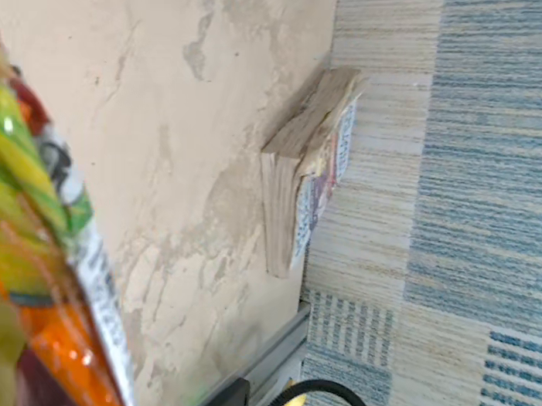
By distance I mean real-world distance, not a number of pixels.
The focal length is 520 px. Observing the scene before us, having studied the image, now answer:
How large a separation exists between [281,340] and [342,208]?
0.173 metres

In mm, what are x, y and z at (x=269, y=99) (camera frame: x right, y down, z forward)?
(-5, -87, 470)

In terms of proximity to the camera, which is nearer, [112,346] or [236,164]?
[112,346]

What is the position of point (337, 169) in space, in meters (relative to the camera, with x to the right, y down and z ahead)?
(0.067, -0.038, 0.639)

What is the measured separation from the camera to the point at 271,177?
482 millimetres

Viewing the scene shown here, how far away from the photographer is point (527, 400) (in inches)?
25.59

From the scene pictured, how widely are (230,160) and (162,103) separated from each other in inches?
4.40

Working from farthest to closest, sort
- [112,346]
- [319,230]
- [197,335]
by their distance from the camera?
[319,230] → [197,335] → [112,346]

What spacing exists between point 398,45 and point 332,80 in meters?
0.109

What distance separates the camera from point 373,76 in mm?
665

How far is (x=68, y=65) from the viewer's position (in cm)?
22.4

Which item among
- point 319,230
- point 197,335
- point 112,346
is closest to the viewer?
point 112,346

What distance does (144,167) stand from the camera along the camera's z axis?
30.1cm

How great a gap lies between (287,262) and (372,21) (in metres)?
0.305

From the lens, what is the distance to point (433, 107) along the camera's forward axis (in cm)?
64.8

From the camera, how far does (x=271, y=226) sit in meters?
0.510

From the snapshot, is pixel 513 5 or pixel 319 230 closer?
pixel 513 5

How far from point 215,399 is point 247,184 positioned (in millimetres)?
174

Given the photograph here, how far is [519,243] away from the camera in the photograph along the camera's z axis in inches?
24.93

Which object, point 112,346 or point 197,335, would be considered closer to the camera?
point 112,346

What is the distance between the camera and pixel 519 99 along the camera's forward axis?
0.620 metres

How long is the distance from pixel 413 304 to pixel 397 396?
0.107 m

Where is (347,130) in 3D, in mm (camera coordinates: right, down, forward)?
(78, -79, 636)
